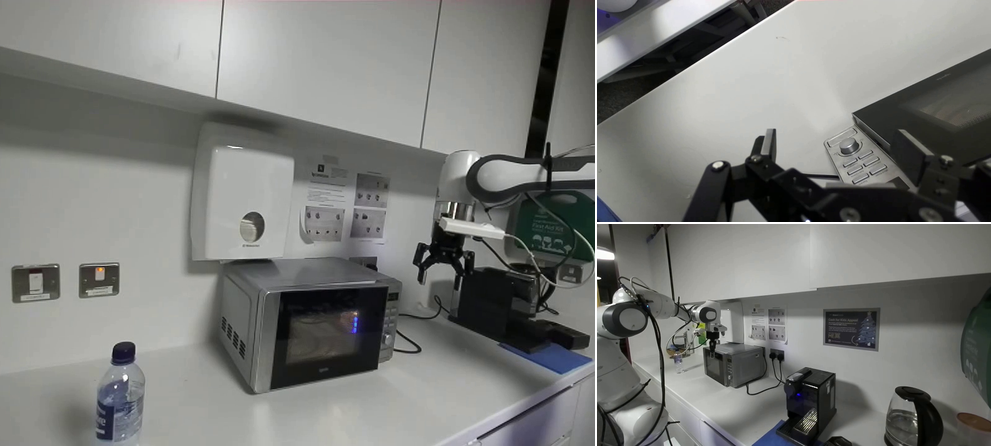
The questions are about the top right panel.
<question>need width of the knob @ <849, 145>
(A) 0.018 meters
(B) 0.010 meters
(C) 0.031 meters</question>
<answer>(C) 0.031 meters</answer>
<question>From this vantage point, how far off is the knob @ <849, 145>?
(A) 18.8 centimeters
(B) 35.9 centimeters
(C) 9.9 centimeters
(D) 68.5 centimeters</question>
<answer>(B) 35.9 centimeters</answer>
